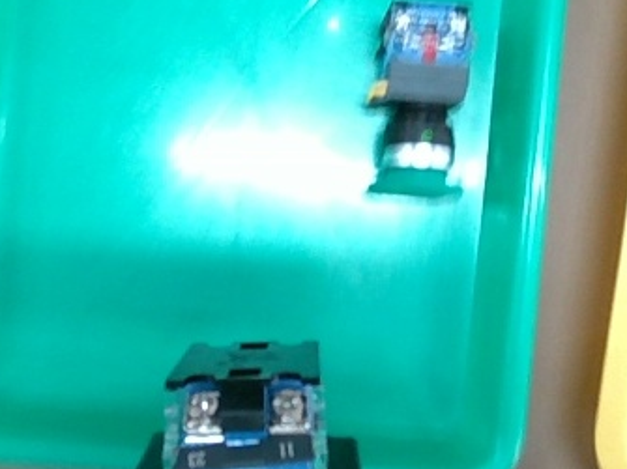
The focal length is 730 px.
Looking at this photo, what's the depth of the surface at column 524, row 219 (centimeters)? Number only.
29.8
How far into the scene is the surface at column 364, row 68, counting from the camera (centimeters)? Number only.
31.2
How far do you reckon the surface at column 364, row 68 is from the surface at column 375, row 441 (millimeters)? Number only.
161
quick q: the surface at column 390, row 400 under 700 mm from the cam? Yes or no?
Yes
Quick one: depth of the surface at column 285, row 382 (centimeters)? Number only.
14.3
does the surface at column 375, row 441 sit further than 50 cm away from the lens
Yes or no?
No
